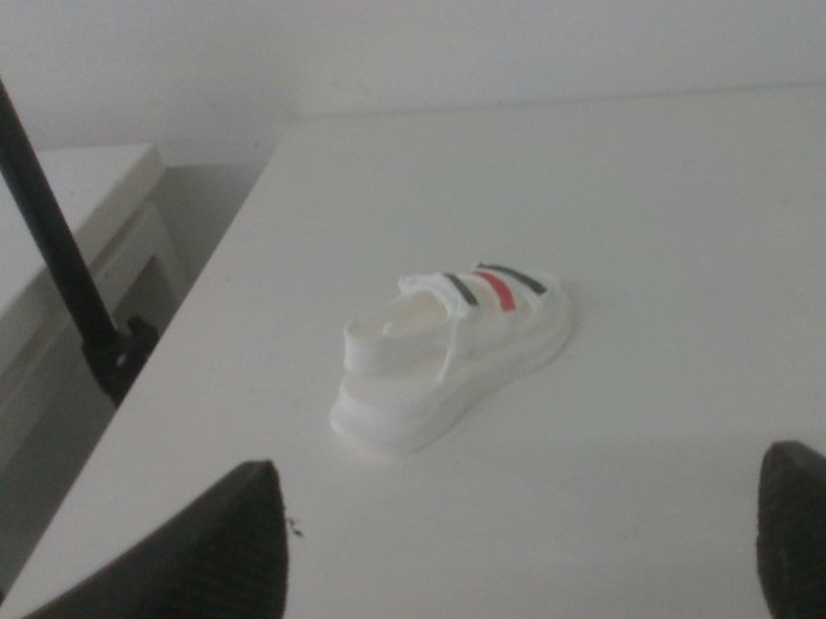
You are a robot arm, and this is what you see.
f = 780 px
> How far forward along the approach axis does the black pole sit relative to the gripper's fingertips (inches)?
12.8
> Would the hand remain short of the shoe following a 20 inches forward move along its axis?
No.
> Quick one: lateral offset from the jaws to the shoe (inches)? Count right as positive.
-1.0
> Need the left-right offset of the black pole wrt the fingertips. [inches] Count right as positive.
-10.2
